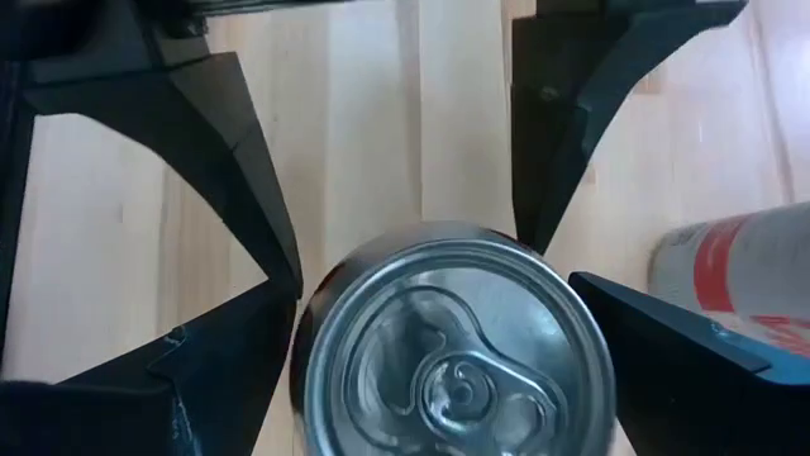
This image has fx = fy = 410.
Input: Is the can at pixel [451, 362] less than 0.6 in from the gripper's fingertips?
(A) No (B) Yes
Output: (A) No
